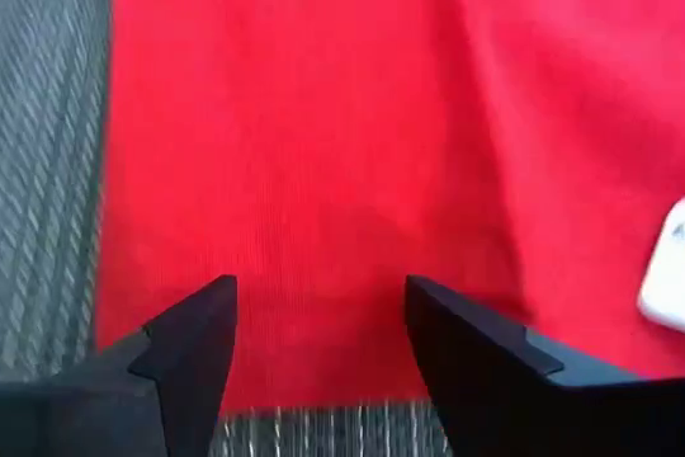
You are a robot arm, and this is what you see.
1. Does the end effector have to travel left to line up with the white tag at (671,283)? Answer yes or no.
no
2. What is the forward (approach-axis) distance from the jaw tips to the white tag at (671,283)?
about 6 millimeters
